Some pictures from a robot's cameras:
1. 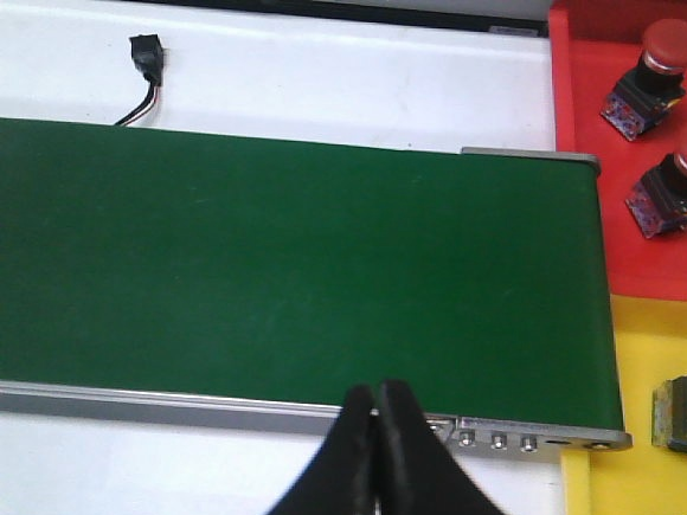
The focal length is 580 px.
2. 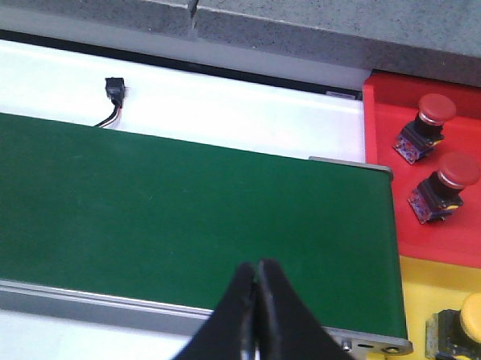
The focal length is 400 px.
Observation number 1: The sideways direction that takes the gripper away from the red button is left.
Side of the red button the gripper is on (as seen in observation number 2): left
